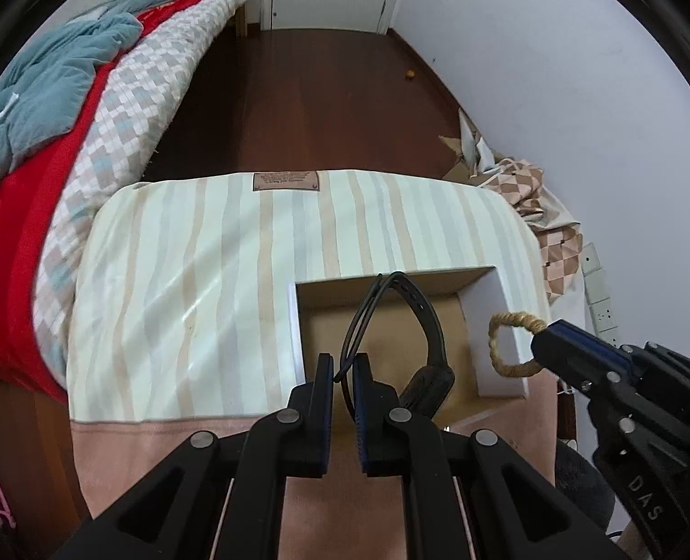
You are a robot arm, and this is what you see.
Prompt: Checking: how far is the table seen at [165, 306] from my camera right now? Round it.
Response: 0.22m

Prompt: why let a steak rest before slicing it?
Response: Resting helps the meat hold on to its juices when you cut it.

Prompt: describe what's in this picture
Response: Black gripper jaws hold a thin black strap-like loop over an open box on a striped cloth, with another black gripper holding a rope ring at right and a bed at left.

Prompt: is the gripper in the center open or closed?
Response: nearly closed

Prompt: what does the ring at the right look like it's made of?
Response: twisted rope or twine

